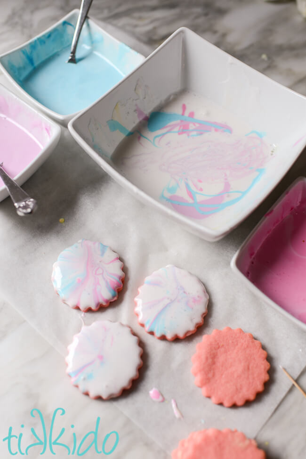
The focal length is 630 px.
For my lab report, what is the width of the round pink cookie located at column 229, row 367 (m)? No need to be exact. Leave out the unit.
0.06

Before I pick it up, is the decorated sugar cookie located at column 104, row 359 wider than 0.03m? True or false?
True

The decorated sugar cookie located at column 104, row 359 is how far from the camera (m)? No need to be exact. Leave out the unit.
0.48

